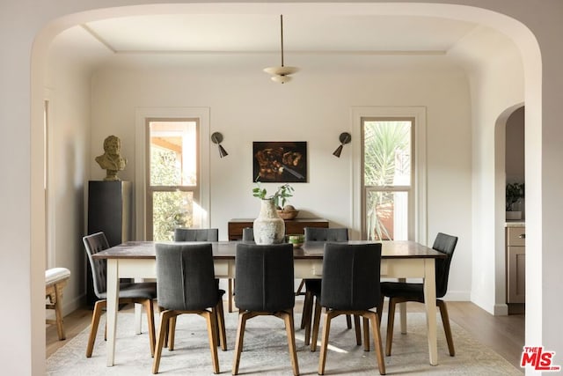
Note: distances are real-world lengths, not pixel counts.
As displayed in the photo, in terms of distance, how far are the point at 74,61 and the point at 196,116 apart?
1460 millimetres

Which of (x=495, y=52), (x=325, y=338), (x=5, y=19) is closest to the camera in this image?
(x=5, y=19)

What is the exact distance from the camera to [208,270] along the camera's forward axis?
3826mm

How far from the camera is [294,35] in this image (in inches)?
209

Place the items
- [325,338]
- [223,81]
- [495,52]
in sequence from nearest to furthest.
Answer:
1. [325,338]
2. [495,52]
3. [223,81]

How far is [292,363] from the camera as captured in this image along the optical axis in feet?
12.5

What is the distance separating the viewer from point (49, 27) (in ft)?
10.1

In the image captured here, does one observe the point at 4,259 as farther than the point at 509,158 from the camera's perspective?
No

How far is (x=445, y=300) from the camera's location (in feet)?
21.2

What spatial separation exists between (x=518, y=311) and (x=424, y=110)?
247 cm

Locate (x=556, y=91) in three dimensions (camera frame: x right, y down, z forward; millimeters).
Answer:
(1552, -546, 3105)

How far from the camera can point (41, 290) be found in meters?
3.15

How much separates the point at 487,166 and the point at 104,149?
169 inches

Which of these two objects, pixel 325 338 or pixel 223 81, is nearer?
pixel 325 338

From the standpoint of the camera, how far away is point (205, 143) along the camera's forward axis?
6504mm

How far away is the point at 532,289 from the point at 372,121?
3.63 m

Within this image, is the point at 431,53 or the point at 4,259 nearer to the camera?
the point at 4,259

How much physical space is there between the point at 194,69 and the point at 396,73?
2.37 m

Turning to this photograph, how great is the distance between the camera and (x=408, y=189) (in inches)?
259

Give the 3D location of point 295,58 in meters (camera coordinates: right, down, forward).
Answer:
(0.15, -1.42, 6.06)

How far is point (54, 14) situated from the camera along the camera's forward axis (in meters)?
3.02

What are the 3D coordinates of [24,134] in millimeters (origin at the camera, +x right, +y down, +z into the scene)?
(-1411, -294, 3016)

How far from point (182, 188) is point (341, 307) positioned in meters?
3.25
